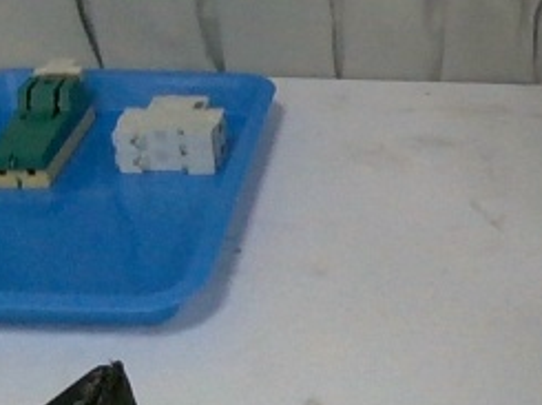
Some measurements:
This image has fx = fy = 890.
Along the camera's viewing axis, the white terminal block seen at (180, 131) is 64.4 cm out.
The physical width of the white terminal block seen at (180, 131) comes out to 8.2 cm.
